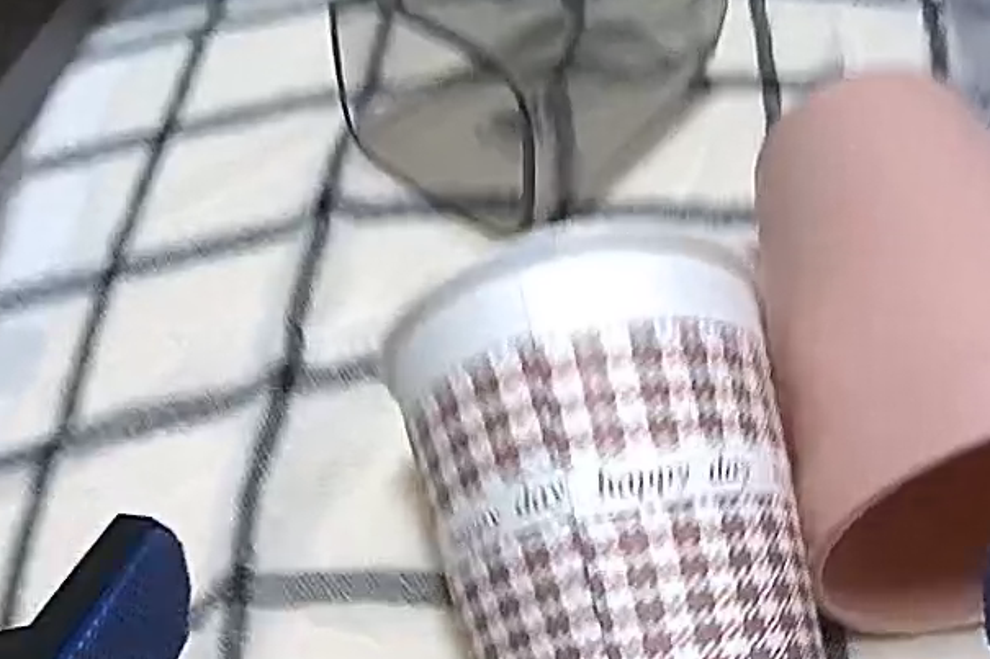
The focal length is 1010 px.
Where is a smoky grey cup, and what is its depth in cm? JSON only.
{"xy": [542, 67], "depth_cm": 23.7}
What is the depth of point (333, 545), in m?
0.196
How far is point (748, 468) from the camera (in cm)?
15.3
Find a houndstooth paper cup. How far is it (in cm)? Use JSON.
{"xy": [624, 550], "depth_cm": 14.0}
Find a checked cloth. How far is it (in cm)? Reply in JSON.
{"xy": [207, 280], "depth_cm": 24.1}
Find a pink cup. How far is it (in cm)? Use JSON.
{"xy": [959, 337], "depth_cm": 15.7}
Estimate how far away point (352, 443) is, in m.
0.213
